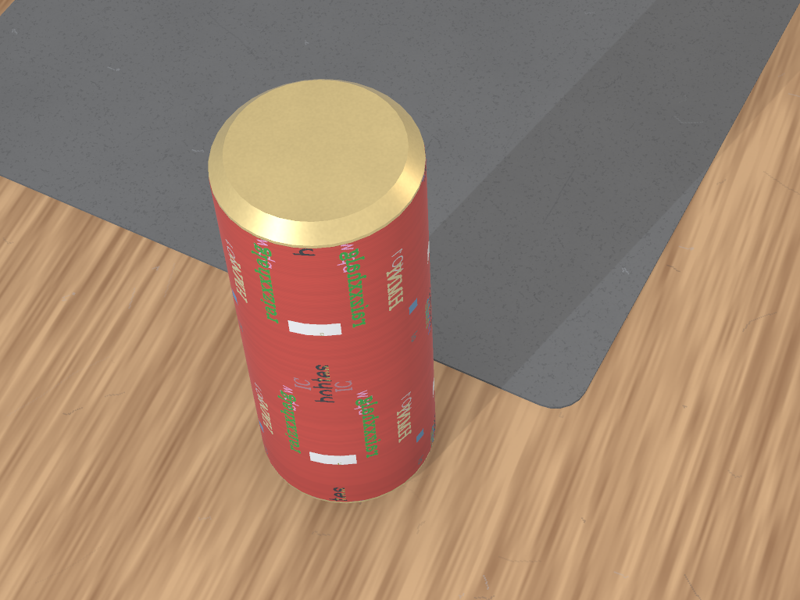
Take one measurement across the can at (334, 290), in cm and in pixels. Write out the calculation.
Physical size: about 5.1 cm
Endpoints: (233, 294), (430, 287)
Size in pixels = sqrt((430 - 233)^2 + (294 - 287)^2) = 197 px
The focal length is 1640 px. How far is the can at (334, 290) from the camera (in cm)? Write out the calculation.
Distance = focal length * physical size / size in pixels = 1640 * 5.1 / 197 = 42.5 cm
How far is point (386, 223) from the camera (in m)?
0.386
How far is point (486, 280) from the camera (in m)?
0.535
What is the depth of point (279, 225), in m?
0.383
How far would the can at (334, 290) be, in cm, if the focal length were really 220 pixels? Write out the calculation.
Distance = focal length * physical size / size in pixels = 220 * 5.1 / 197 = 5.7 cm
